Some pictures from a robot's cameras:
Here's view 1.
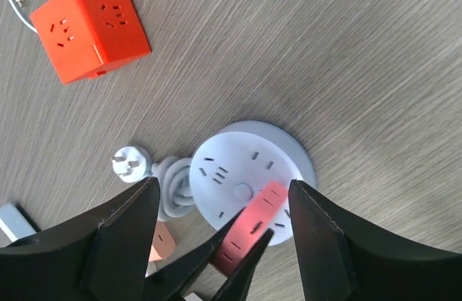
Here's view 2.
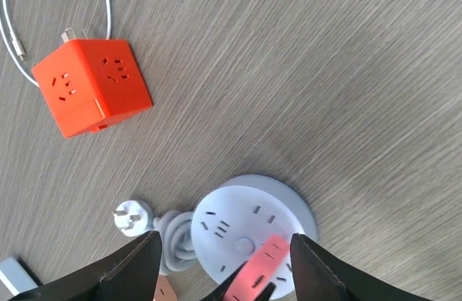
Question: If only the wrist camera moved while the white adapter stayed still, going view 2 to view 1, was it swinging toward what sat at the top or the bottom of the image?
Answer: The bottom

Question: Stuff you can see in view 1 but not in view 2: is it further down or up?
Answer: Down

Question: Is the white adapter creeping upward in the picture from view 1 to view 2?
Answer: No

